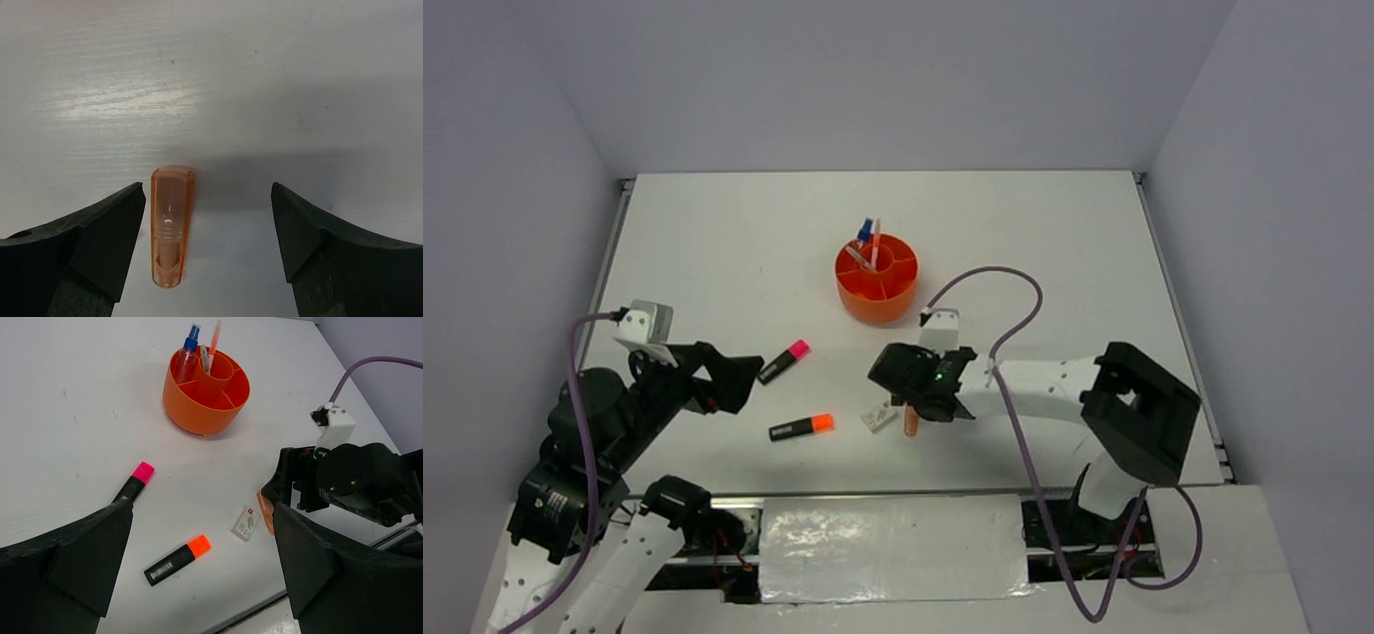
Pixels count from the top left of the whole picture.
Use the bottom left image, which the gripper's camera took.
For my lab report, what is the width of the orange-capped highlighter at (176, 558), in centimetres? Around 2.6 cm, I'd say.
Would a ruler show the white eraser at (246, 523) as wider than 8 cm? No.
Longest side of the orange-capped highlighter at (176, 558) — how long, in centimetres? Estimated 10.5 cm.
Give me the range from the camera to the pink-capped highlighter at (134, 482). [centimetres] Roughly 40.2 cm from the viewpoint.
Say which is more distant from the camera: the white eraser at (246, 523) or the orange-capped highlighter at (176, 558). The more distant is the white eraser.
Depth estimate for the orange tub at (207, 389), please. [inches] About 17.7 in.
